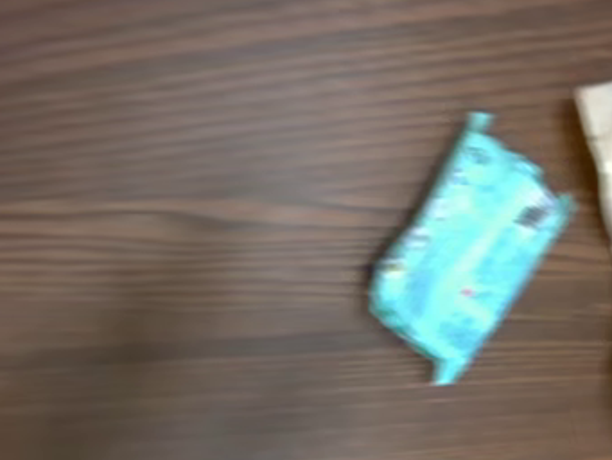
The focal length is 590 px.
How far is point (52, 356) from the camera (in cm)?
29.2
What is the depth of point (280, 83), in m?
0.302
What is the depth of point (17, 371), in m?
0.289
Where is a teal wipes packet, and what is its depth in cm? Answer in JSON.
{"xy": [456, 268], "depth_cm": 30.2}
